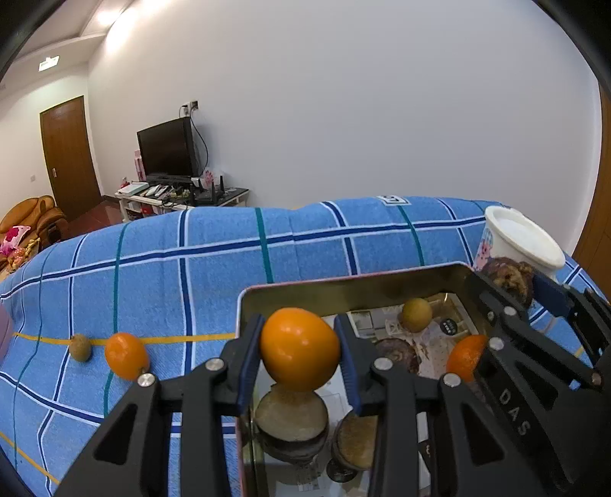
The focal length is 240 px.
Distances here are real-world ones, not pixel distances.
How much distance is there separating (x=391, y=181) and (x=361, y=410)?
44.90 inches

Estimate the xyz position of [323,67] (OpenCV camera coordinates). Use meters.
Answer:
(0.119, -0.941, 0.841)

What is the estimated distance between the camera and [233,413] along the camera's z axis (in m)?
0.065

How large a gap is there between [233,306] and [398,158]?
105.4cm

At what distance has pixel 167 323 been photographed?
0.179 meters

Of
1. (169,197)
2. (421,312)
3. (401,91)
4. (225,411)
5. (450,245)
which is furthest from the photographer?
(169,197)

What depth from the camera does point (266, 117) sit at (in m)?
1.121

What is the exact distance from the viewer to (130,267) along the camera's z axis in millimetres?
188

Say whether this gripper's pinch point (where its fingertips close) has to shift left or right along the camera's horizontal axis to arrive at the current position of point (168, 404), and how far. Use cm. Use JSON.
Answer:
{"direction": "left", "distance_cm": 4.5}

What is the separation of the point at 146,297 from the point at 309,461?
0.189 m

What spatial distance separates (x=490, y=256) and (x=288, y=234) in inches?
7.33

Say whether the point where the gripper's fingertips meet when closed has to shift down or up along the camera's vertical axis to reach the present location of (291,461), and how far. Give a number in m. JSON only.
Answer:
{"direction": "down", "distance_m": 0.073}

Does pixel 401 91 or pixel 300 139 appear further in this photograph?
pixel 300 139

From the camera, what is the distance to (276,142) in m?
1.183

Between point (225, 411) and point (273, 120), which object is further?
point (273, 120)

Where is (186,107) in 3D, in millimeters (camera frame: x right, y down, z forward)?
(-797, -1096, 1254)

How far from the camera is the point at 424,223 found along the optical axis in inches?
9.12

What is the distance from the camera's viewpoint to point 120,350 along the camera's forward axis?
129 millimetres

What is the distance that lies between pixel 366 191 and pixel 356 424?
45.57 inches

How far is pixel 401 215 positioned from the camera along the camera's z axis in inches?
9.19

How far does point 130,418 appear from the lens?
0.154 ft

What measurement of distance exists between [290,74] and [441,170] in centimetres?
88.9

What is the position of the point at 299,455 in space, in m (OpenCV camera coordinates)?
(0.000, 0.095, 0.086)

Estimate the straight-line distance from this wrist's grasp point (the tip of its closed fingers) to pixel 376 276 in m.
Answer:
0.075

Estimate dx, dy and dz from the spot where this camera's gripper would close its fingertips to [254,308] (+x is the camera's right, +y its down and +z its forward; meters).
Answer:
(-0.032, -0.001, 0.034)

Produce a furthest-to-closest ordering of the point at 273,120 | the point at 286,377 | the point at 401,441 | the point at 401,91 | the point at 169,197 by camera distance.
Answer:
1. the point at 169,197
2. the point at 273,120
3. the point at 401,91
4. the point at 286,377
5. the point at 401,441

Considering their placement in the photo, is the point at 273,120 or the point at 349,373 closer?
the point at 349,373
